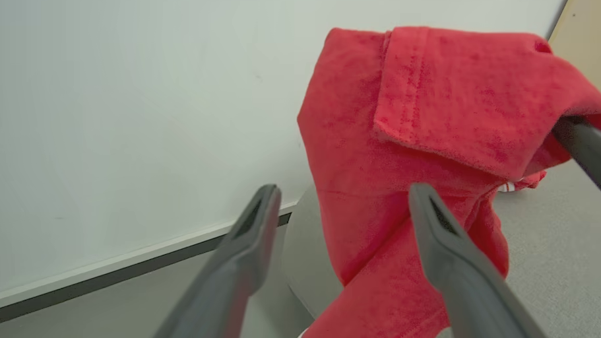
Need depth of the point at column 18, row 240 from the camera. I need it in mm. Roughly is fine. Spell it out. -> Five hundred sixty-nine millimetres
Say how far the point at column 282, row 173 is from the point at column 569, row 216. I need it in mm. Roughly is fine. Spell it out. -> Six hundred ten millimetres
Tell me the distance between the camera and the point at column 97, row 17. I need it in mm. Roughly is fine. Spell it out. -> Four hundred eighty millimetres
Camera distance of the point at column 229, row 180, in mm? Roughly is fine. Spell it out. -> Seven hundred fifty-five millimetres
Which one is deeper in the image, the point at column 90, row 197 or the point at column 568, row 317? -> The point at column 90, row 197
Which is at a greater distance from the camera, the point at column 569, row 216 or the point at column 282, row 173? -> The point at column 282, row 173
